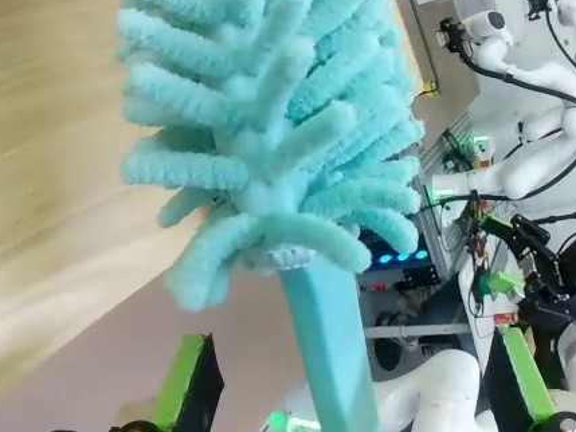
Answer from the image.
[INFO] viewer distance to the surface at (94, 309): 559 millimeters
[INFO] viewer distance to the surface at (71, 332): 528 millimeters
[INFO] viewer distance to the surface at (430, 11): 2025 millimeters
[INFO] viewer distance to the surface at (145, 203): 646 millimeters
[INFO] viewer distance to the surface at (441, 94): 1970 millimeters
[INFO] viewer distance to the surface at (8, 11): 497 millimeters
